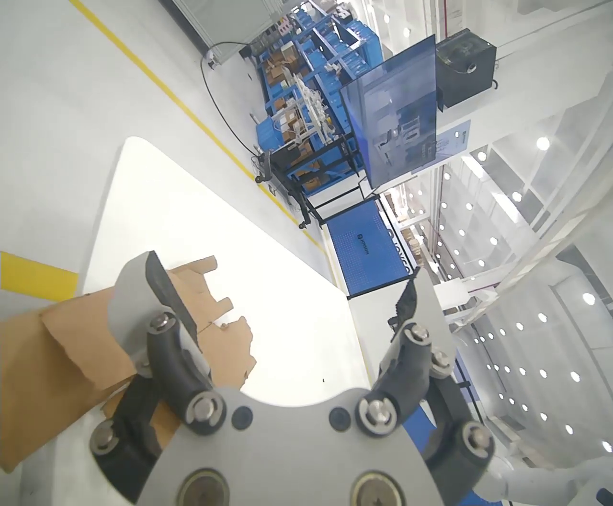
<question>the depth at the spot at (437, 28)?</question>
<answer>11.4 feet</answer>
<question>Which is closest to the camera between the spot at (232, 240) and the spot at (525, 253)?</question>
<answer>the spot at (232, 240)</answer>
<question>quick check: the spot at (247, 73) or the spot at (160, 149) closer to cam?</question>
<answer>the spot at (160, 149)</answer>
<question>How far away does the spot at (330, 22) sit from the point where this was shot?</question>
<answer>13.6 feet</answer>
